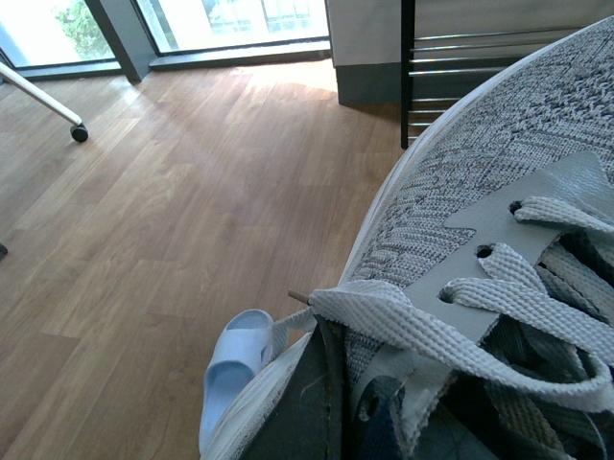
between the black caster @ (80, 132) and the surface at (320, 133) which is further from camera black caster @ (80, 132)
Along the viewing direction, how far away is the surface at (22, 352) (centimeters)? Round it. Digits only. 71
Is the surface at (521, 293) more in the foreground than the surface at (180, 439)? yep
